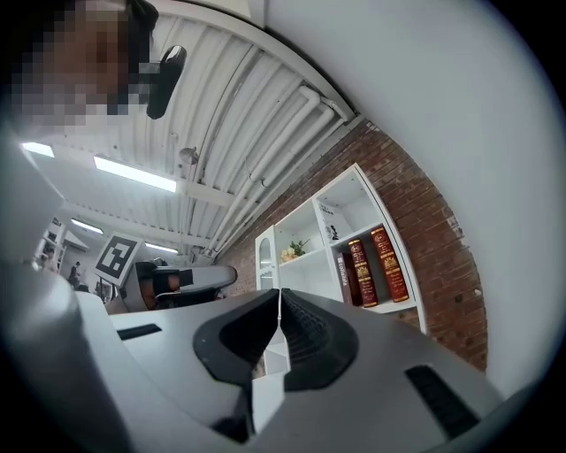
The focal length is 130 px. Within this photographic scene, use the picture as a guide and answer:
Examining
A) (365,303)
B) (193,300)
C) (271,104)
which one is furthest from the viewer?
(271,104)

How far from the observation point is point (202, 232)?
2.921 metres

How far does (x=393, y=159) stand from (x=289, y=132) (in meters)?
0.781

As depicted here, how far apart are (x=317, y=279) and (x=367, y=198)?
61.7 cm

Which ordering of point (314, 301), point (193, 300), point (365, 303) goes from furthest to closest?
point (365, 303)
point (193, 300)
point (314, 301)

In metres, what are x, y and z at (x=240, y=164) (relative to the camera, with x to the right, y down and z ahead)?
(-0.536, -0.768, 1.565)

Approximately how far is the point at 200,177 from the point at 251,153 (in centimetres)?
82.9

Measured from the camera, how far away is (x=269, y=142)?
1359 mm

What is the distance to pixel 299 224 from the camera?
1035 mm

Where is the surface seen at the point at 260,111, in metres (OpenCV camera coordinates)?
(-0.226, -1.112, 1.077)

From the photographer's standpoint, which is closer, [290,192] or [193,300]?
[193,300]

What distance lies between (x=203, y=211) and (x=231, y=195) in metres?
0.758

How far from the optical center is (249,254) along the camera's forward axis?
6.592 feet

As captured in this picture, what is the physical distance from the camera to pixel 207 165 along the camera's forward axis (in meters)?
1.524

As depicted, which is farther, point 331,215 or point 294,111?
point 294,111

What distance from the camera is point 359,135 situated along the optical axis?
903mm

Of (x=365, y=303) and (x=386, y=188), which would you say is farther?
(x=386, y=188)

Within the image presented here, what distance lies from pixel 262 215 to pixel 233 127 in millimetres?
1193

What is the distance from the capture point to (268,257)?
1.009 metres

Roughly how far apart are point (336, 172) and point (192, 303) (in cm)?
119.3

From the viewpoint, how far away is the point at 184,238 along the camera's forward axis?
2936mm

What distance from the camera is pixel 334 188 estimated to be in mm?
691

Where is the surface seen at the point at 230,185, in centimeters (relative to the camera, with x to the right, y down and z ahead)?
(-78.3, -58.2, 185.5)
